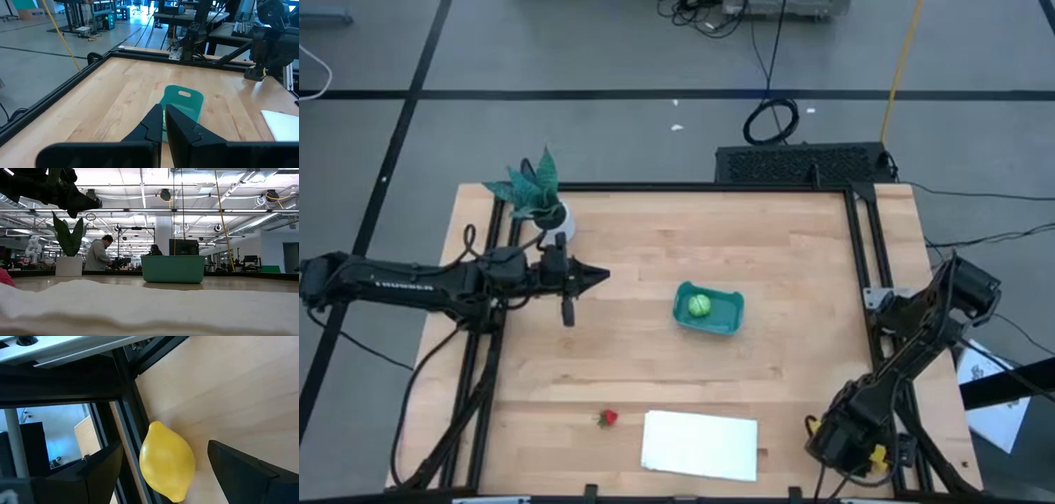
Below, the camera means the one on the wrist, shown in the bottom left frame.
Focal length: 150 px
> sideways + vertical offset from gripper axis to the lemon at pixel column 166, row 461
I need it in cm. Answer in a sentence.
Centering the claw on the lemon at pixel column 166, row 461 means moving it 0.2 cm right and 1.6 cm down.
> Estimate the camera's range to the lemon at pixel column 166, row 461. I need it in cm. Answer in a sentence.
The lemon at pixel column 166, row 461 lies at roughly 11.8 cm from the camera.
